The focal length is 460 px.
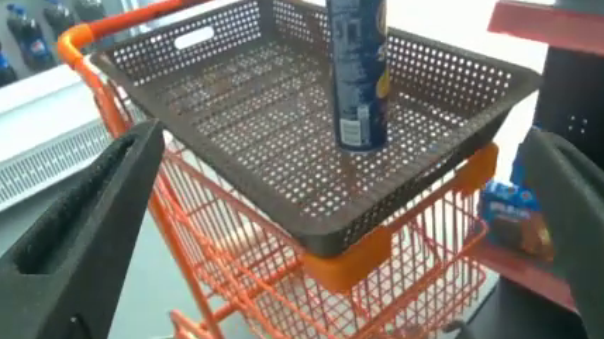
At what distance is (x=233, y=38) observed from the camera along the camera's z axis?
2.652ft

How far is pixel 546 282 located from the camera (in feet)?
2.47

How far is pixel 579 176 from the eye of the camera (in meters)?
0.10

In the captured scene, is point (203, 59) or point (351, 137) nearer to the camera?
point (351, 137)

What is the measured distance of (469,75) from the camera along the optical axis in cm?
58.0

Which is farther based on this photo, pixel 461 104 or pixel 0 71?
pixel 0 71

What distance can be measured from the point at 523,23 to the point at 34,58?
5.264 ft

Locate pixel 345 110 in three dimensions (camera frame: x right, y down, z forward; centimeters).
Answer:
(5.0, -6.6, 52.2)

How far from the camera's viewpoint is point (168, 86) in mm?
753

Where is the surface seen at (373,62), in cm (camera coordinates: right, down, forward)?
(7.5, -11.1, 48.3)

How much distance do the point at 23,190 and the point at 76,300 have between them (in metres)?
1.95

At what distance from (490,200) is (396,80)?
0.932 feet

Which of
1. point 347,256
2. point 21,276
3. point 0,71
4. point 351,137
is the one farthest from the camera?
point 0,71

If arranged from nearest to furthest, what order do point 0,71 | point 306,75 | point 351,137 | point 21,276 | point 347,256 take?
point 21,276 → point 347,256 → point 351,137 → point 306,75 → point 0,71

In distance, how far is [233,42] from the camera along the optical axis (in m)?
0.81

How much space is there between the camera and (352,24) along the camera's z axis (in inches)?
17.85

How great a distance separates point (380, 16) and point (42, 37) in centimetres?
157.1

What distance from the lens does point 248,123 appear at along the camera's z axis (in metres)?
0.66

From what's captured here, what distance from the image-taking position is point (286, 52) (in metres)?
0.77

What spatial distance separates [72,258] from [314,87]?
2.047 feet

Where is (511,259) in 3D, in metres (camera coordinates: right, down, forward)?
(0.364, 0.156, 0.805)

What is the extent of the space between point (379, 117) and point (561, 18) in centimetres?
24.4

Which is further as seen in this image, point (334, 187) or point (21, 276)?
point (334, 187)
